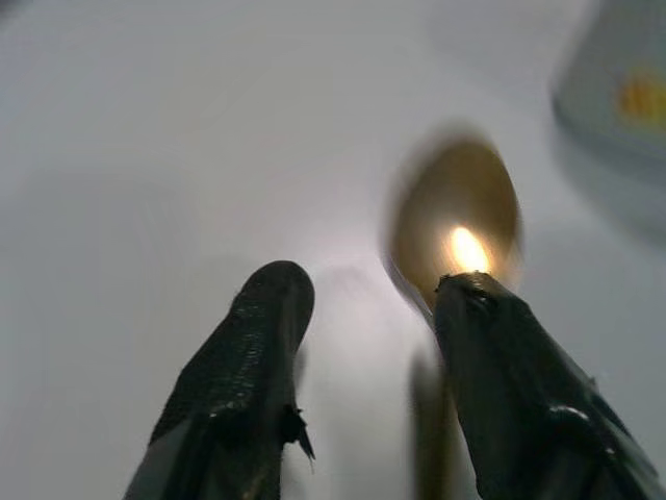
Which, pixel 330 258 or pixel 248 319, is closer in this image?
pixel 248 319

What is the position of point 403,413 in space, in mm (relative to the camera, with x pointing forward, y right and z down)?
(110, 17, 42)

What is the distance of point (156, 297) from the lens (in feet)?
0.405

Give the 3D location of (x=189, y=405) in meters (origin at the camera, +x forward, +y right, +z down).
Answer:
(0.060, -0.021, 0.022)

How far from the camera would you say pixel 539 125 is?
0.160 m

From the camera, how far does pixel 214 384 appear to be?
6.2 cm

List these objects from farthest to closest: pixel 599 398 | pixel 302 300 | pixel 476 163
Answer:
1. pixel 476 163
2. pixel 302 300
3. pixel 599 398

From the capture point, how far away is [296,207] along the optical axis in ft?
0.453

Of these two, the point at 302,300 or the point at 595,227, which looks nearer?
the point at 302,300

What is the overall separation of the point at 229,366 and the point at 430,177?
0.091m

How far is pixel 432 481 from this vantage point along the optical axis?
10.2 centimetres

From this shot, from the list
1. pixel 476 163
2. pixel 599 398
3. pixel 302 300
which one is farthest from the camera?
pixel 476 163

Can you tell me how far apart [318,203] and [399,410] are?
68mm

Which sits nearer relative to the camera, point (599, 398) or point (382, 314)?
point (599, 398)

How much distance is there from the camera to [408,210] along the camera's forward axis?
0.423 ft

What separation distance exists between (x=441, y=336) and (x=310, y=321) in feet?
0.133

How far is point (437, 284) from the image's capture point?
4.56 inches

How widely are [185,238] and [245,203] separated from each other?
22 millimetres

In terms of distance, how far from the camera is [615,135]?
5.62 inches

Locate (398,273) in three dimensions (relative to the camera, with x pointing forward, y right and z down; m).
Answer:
(0.124, 0.018, 0.006)

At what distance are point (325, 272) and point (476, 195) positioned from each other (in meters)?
0.051

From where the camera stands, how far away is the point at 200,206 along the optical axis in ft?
0.451
